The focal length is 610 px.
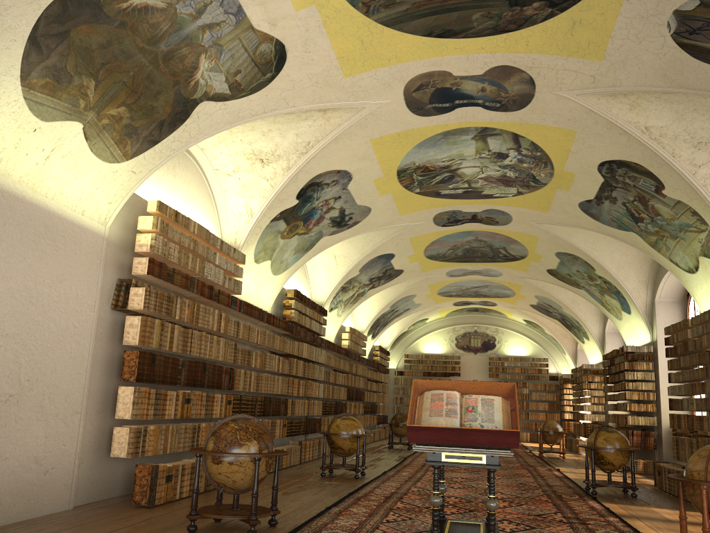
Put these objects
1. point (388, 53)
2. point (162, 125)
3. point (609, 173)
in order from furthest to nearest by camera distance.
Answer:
point (609, 173)
point (388, 53)
point (162, 125)

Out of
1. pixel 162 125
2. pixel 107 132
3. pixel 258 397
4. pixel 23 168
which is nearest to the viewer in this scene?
pixel 23 168

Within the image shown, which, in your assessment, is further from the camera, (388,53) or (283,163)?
(283,163)

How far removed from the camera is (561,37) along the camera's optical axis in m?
9.57

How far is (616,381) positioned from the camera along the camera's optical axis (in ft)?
66.9

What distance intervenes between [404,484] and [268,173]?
23.8 ft

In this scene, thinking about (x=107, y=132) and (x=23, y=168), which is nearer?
(x=23, y=168)

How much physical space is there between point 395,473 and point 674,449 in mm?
6562

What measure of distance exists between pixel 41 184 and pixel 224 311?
6.39m

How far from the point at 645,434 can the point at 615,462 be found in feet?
21.7

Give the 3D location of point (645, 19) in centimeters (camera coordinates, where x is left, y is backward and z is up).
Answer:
(-407, -860, 363)

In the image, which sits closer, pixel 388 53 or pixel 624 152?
pixel 388 53

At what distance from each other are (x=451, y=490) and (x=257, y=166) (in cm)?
782

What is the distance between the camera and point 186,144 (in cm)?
1023

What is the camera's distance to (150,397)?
32.3 feet

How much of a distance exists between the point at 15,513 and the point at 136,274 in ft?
12.4

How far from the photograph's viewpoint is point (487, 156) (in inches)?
569

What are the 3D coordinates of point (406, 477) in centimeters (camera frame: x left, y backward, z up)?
(-121, -1435, -464)

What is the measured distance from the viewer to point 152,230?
33.1 ft

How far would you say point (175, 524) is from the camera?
8048mm

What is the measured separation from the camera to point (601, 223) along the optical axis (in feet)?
53.8

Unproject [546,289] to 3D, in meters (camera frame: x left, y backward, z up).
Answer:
(-8.25, -26.54, -0.47)

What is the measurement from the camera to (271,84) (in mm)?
10180
